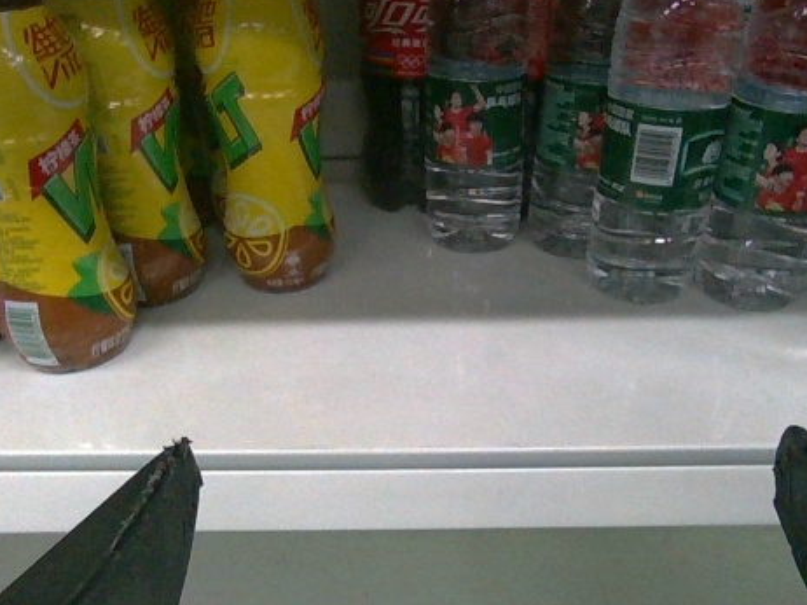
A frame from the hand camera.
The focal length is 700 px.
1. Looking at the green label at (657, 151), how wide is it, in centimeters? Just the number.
5.8
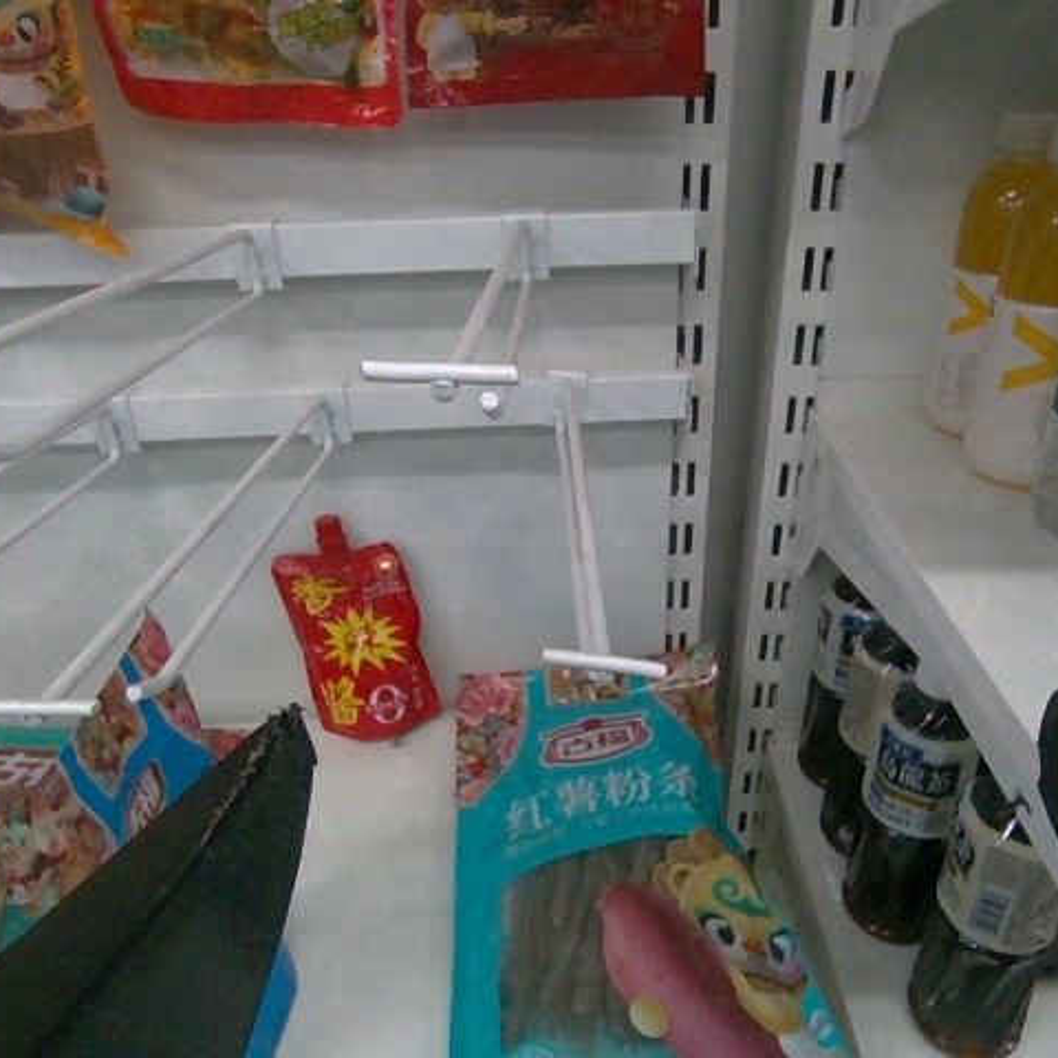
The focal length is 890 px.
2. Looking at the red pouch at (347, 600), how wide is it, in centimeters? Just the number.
9.0
